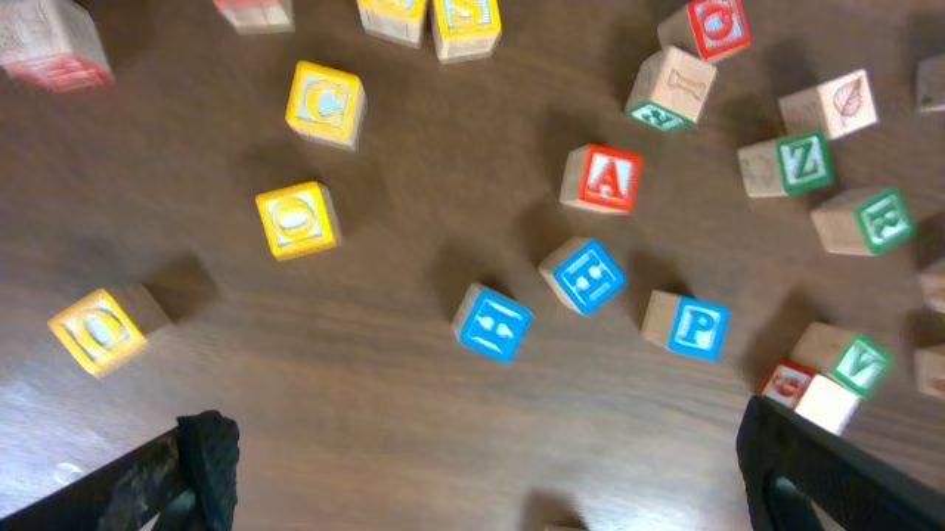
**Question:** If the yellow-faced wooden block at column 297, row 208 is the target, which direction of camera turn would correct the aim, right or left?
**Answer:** left

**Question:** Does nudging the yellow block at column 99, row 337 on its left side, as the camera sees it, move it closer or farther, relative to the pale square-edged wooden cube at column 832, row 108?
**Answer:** closer

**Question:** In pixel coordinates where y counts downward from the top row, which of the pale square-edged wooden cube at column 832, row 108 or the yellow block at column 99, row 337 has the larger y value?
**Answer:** the yellow block

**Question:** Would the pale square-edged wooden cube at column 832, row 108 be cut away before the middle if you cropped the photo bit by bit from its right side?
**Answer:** yes

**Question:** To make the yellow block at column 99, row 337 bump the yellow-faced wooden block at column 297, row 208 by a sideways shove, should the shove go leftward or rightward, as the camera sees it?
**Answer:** rightward

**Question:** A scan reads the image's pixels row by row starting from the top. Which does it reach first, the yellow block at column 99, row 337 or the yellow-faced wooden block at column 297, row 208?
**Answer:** the yellow-faced wooden block

